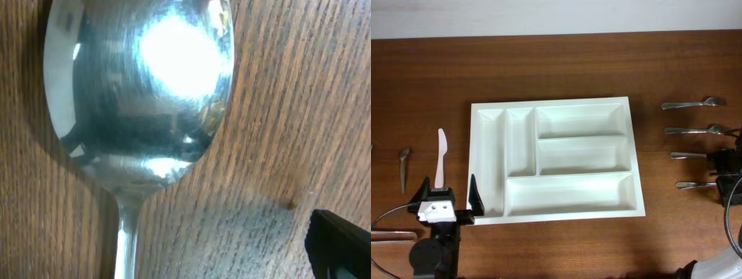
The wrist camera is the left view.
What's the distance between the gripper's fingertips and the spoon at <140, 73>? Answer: Approximately 4.7 centimetres.
